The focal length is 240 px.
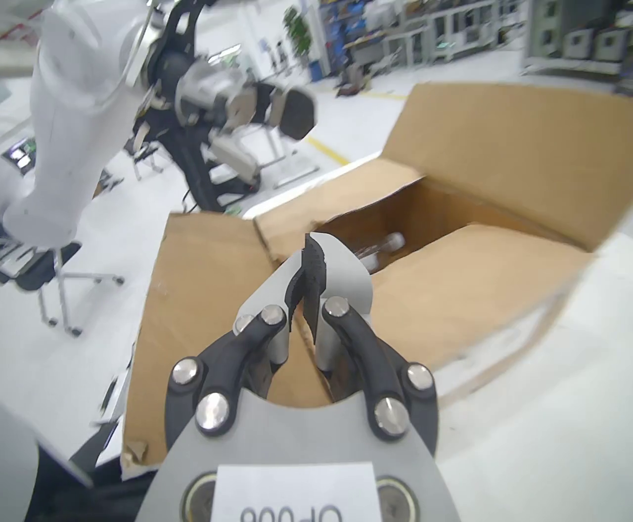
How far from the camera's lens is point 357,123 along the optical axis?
2.856 metres

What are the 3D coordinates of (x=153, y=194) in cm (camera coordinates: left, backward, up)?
(221.6, -335.5, 80.3)

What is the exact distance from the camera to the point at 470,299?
17.8cm

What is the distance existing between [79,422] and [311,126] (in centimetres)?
170.7

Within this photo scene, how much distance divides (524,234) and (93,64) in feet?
1.445

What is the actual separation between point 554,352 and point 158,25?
537mm

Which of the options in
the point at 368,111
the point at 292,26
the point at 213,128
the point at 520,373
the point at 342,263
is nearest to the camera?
the point at 342,263

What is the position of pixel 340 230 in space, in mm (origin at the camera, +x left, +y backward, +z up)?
(-51, -372, 32)

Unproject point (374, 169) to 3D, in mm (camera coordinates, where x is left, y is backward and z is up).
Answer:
(-102, -361, 125)

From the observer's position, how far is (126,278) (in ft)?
6.299

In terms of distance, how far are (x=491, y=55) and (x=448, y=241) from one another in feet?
16.485

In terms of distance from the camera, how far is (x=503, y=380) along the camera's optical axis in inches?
9.76

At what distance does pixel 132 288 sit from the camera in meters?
1.779

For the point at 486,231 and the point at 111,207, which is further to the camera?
the point at 111,207

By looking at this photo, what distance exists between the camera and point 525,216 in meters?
0.201

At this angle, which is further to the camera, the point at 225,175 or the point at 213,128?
the point at 225,175

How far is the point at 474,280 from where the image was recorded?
0.621ft

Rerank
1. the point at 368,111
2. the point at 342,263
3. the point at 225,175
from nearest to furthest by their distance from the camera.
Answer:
the point at 342,263 → the point at 225,175 → the point at 368,111

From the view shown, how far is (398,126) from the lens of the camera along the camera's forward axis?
367 millimetres

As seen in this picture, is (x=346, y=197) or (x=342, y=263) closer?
(x=342, y=263)

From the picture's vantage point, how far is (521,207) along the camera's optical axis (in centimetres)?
20.3

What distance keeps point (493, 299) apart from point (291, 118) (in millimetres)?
259

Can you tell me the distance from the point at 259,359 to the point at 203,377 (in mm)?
18
